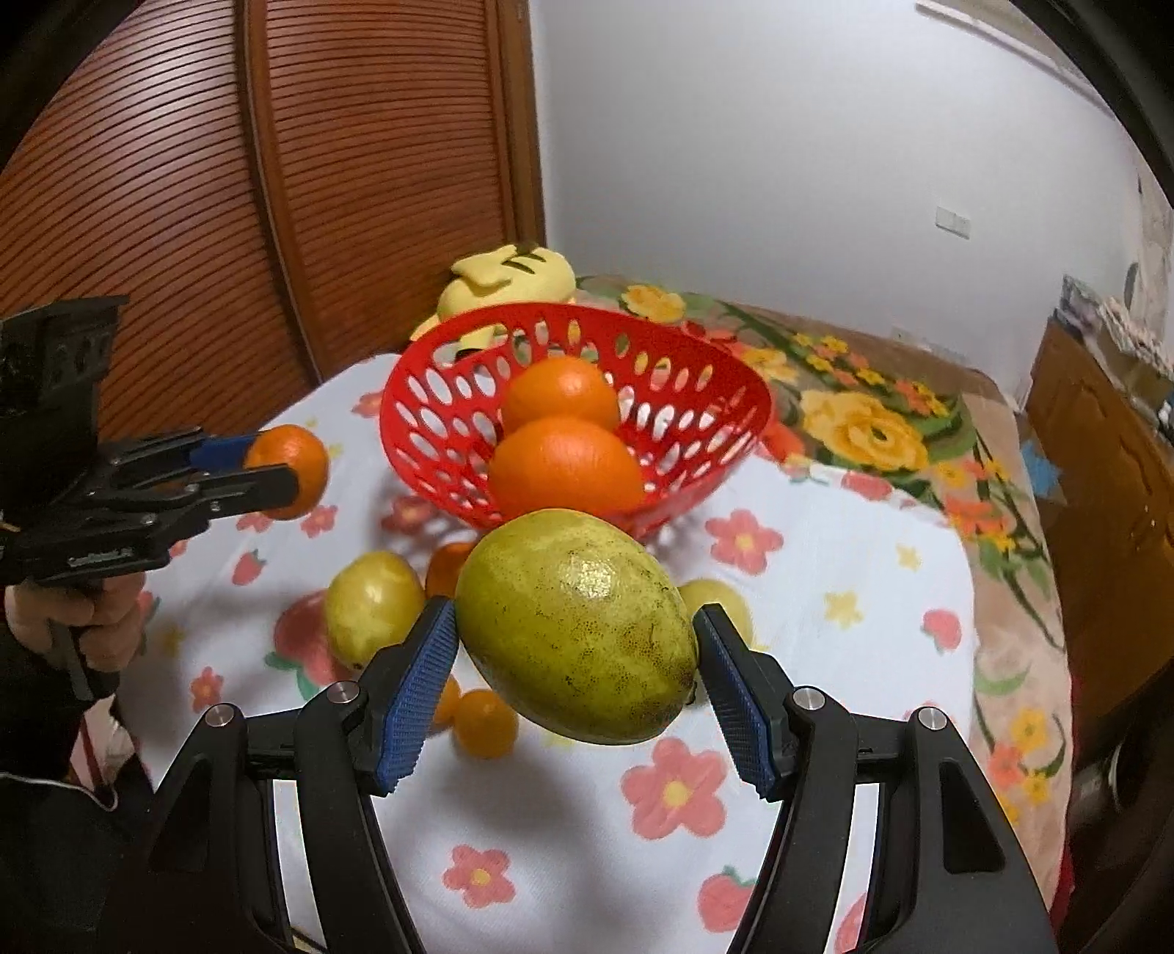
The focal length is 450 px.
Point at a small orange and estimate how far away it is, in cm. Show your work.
Position in the image: (560, 385)
Edge pixels: (504, 396), (614, 392)
Size in pixels = √((614 − 504)² + (396 − 392)²) = 110 px
Physical size ≈ 7.6 cm
Depth = focal length × physical size ÷ size in pixels = 450 × 7.6 ÷ 110 = 31.1 cm
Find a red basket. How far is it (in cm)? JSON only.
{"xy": [695, 409], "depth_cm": 31.5}
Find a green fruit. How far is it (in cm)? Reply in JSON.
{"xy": [572, 621], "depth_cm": 9.2}
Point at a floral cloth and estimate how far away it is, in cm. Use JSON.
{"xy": [915, 422], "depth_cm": 81.8}
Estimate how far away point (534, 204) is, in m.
1.922
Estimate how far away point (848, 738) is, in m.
0.058
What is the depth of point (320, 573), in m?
0.280
